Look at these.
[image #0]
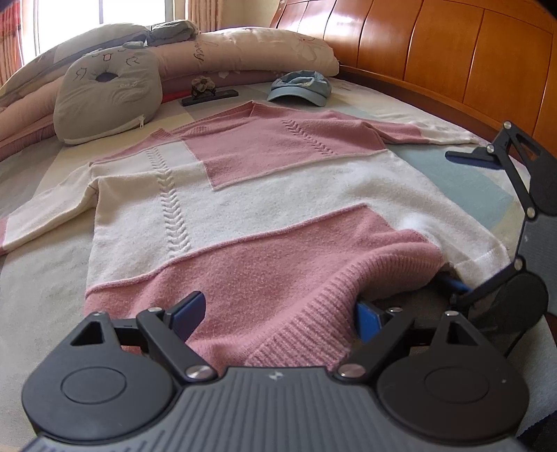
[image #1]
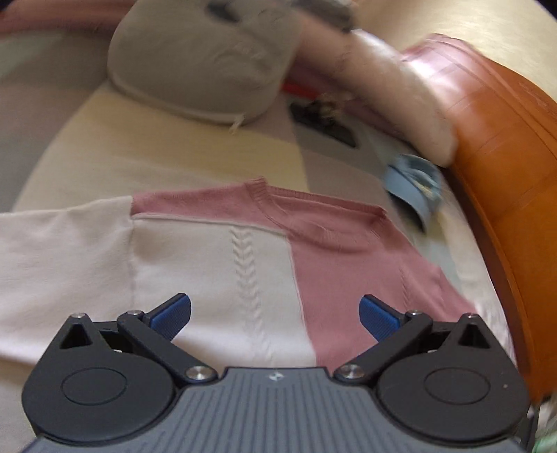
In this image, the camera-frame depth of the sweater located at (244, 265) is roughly 24.6 cm.
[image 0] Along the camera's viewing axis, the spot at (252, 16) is 171.9 cm out.
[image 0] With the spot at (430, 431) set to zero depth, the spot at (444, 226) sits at 21.0 cm.
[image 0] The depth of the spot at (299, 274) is 19.9 cm.
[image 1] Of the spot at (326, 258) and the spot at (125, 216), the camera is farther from the spot at (326, 258).
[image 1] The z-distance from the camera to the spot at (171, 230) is 22.5 cm.
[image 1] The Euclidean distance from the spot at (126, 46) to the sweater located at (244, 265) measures 35.9 cm.
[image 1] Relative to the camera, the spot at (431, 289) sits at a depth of 36.4 cm.
